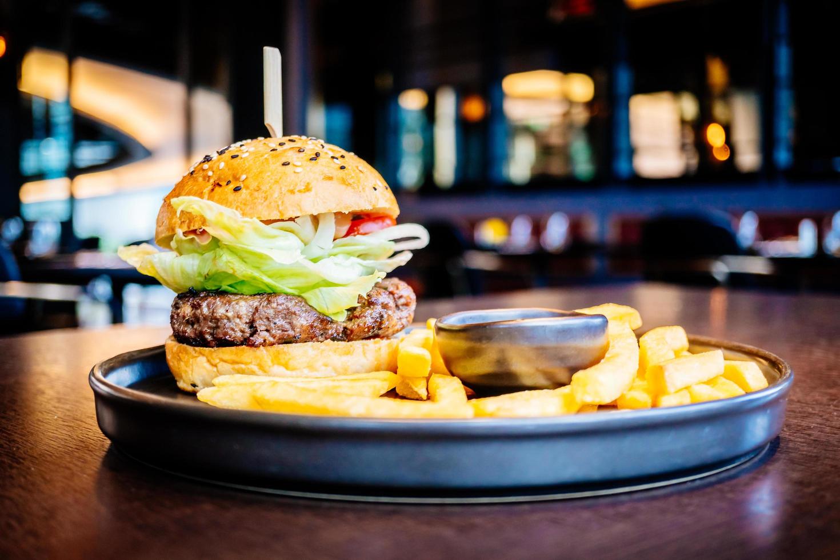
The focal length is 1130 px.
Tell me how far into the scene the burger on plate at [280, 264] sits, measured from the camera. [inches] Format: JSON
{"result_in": 20.2}

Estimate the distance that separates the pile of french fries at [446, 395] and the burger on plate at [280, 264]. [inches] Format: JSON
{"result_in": 5.4}

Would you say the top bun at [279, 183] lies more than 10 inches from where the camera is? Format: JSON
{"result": true}

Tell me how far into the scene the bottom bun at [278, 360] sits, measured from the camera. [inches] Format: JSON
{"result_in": 19.8}

